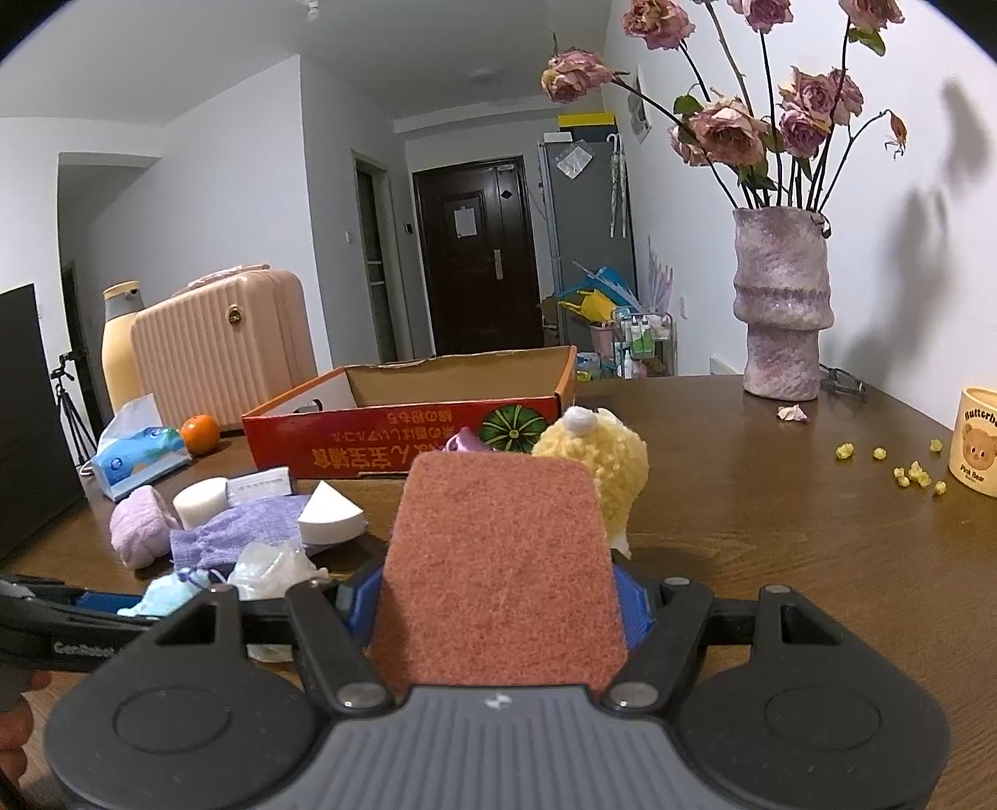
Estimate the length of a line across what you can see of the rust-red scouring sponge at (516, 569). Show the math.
True size ≈ 6.3 cm
Opposite edges: (383, 573), (613, 567)
Size in the image = √((613 − 383)² + (573 − 567)²) = 230 px
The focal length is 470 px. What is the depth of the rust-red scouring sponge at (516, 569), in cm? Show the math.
Distance from the camera = focal length × true size ÷ size in the image = 470 × 6.3 ÷ 230 = 12.9 cm
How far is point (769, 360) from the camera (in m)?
0.495
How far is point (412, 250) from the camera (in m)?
4.375
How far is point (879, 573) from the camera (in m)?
0.202
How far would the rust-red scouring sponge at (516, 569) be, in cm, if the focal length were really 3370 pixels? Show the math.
Distance from the camera = focal length × true size ÷ size in the image = 3370 × 6.3 ÷ 230 = 92.3 cm
